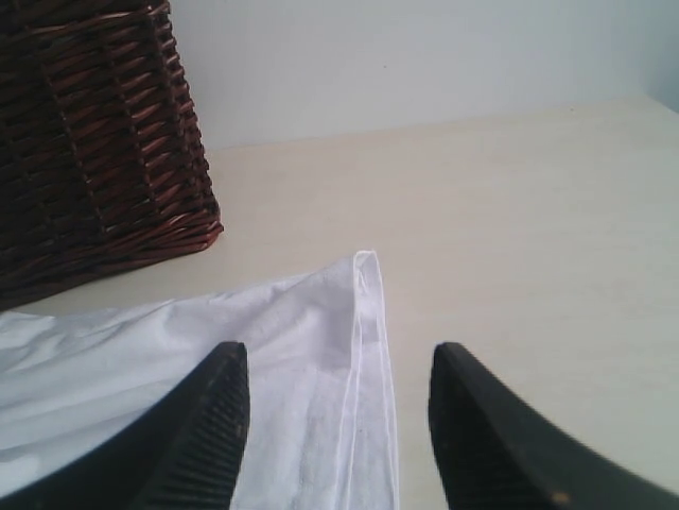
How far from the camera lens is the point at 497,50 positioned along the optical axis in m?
0.616

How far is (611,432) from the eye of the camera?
29.4 cm

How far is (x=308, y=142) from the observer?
662 mm

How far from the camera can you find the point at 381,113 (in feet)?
2.155

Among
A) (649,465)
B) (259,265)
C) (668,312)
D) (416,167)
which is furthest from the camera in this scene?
(416,167)

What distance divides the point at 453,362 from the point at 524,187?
0.450 meters

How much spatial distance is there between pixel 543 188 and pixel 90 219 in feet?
1.355

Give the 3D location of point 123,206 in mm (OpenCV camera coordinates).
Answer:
(-180, -22, 442)

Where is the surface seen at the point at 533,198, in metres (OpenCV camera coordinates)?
(0.186, -0.033, 0.500)

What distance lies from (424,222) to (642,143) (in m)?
0.274

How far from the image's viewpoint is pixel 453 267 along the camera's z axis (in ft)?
1.401

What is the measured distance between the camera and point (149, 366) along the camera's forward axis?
364mm

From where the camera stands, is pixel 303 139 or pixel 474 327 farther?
pixel 303 139

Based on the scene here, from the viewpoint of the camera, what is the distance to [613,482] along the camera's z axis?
0.067 meters

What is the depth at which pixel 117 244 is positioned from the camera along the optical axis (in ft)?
1.492

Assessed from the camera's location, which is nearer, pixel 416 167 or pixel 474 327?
pixel 474 327

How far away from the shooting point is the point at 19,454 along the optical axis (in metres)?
0.305

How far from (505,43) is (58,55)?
0.469 meters

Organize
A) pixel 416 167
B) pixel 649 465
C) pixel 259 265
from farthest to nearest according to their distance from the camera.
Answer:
pixel 416 167, pixel 259 265, pixel 649 465

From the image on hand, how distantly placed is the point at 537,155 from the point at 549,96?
0.128 metres

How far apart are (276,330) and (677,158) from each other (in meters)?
0.441

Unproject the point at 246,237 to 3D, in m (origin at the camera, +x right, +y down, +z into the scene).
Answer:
(-0.086, 0.004, 0.497)
